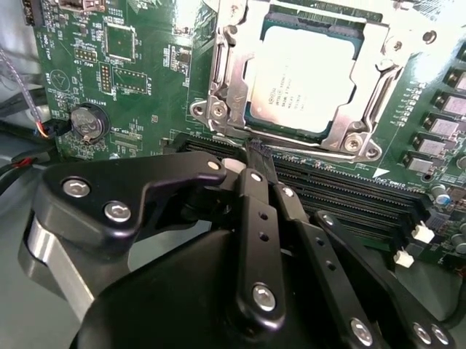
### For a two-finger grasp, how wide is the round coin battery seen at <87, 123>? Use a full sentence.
For the round coin battery seen at <87, 123>, the width is 2.3 cm.

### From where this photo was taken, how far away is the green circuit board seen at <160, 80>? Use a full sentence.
The green circuit board seen at <160, 80> is at a depth of 15.3 cm.

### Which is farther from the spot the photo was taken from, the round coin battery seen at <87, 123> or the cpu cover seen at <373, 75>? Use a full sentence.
Ranking the round coin battery seen at <87, 123> and the cpu cover seen at <373, 75> by depth, the farther comes out as the round coin battery.

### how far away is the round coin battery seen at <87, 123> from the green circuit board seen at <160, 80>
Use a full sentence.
Between the green circuit board seen at <160, 80> and the round coin battery seen at <87, 123>, the distance is 5.4 cm.

